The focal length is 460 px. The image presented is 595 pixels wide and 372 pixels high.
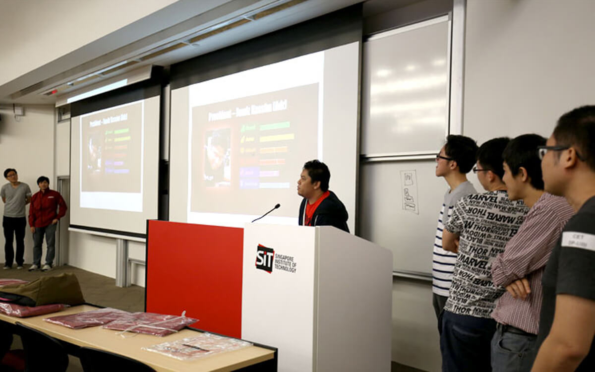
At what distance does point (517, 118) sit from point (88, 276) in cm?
661

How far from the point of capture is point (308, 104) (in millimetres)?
4039

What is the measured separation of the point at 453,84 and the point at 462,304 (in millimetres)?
1895

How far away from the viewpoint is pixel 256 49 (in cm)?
461

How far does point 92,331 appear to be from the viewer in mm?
1934

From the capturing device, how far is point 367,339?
85.7 inches

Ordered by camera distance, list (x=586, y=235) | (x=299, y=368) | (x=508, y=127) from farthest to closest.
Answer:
(x=508, y=127)
(x=299, y=368)
(x=586, y=235)

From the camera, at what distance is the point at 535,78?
2771mm

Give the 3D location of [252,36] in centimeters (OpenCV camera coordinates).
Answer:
(-44, -148, 455)

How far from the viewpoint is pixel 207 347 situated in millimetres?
1732

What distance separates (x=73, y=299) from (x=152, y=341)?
0.81 meters

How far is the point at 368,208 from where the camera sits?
378 cm

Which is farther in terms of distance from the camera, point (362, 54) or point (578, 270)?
point (362, 54)

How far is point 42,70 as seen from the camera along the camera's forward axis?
6227 mm

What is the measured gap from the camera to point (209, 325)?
2814 millimetres

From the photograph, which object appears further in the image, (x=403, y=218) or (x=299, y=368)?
(x=403, y=218)

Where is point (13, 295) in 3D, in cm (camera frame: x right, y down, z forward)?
(-137, 53, 222)

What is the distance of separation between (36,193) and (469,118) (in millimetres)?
7017

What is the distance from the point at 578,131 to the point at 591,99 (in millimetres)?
1783

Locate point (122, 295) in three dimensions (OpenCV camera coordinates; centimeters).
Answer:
(-222, 138, 581)

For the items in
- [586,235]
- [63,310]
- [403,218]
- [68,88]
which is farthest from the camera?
[68,88]

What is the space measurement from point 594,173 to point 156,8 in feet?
13.3
